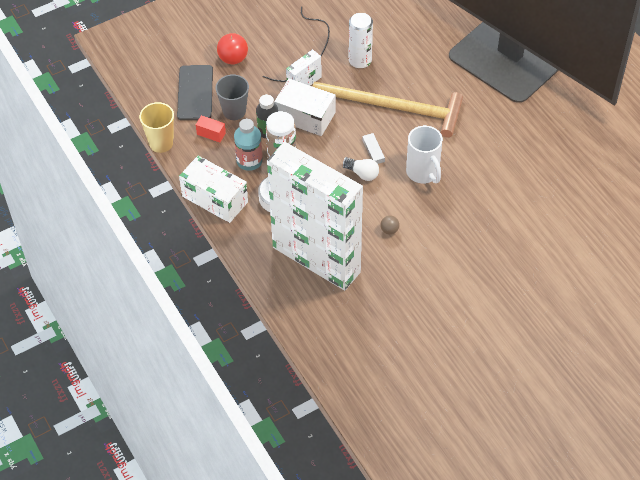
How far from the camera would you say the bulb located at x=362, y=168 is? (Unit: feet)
9.8

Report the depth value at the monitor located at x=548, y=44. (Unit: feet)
10.0

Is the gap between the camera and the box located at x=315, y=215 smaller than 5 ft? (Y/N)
N

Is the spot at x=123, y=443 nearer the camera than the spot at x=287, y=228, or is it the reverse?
spot at x=287, y=228

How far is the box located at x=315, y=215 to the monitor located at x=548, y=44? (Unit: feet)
2.4

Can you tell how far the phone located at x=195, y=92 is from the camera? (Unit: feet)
10.3

